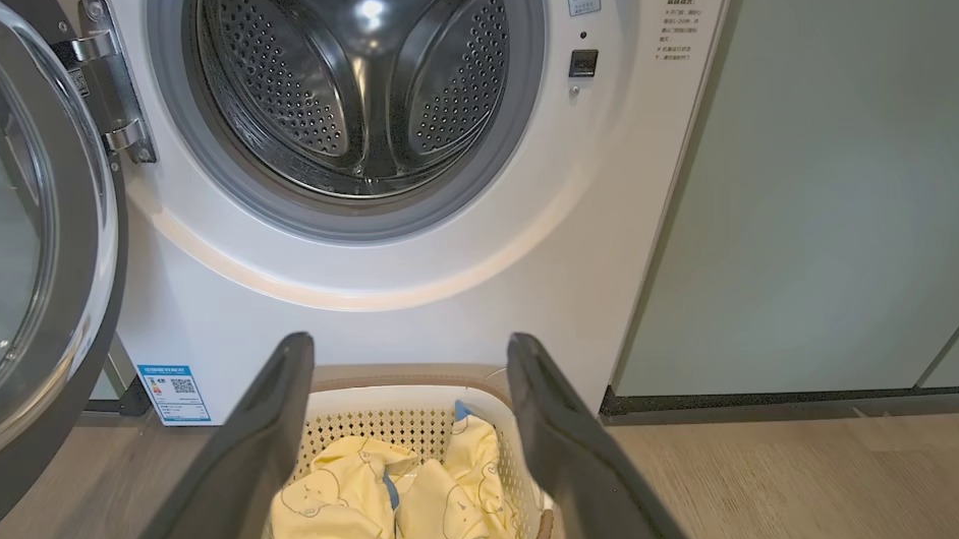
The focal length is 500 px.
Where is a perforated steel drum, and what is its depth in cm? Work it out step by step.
Pixel: (359, 56)
Edge pixels: (199, 60), (508, 60)
Span in pixels = 508 - 199 = 309 px
True span ≈ 26.7 cm
Distance = focal length · true span / span in pixels = 500 · 26.7 / 309 = 43.2 cm
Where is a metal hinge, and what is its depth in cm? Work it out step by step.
Pixel: (110, 80)
Edge pixels: (78, 12), (121, 151)
Span in pixels = √((121 - 78)² + (151 - 12)²) = 145 px
True span ≈ 11.5 cm
Distance = focal length · true span / span in pixels = 500 · 11.5 / 145 = 39.7 cm
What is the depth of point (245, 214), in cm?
51.1
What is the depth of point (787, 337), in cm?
58.6
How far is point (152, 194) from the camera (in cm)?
49.5
